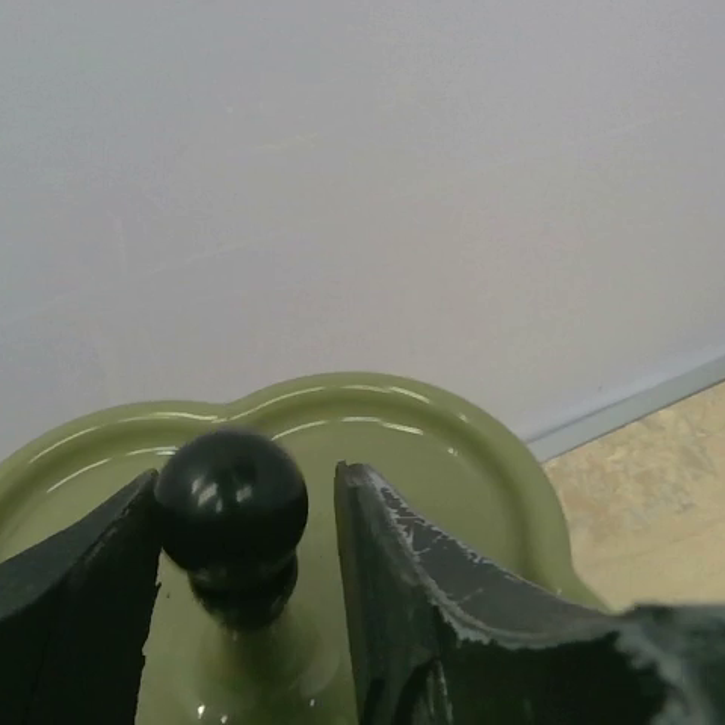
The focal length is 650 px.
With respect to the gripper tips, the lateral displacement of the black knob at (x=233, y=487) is 0.3 centimeters left.
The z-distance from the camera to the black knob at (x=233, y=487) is 11.5 centimeters.
